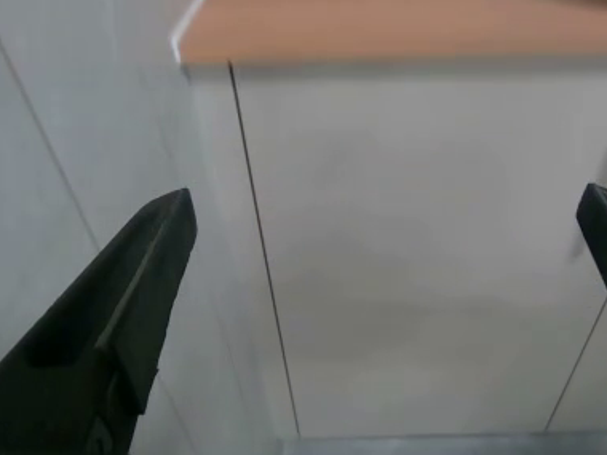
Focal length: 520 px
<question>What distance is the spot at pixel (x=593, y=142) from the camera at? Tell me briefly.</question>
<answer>Somewhere near 43.1 centimetres.</answer>
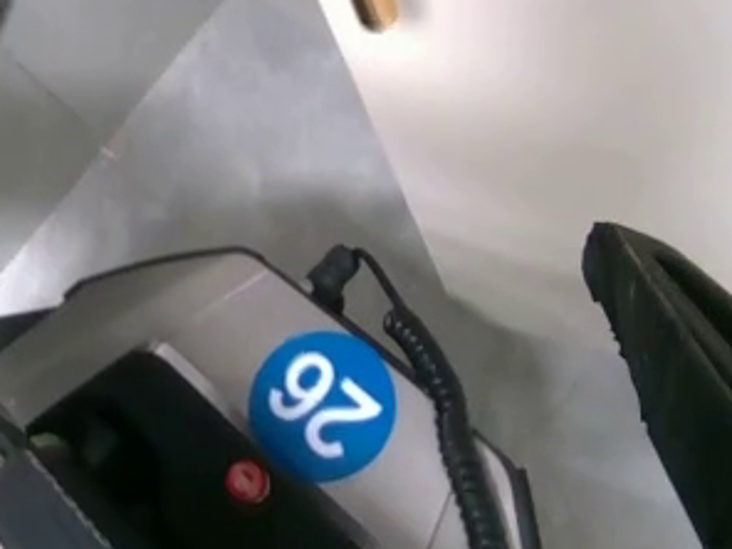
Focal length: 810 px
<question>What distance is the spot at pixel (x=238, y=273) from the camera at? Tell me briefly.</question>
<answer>Somewhere near 60.7 centimetres.</answer>
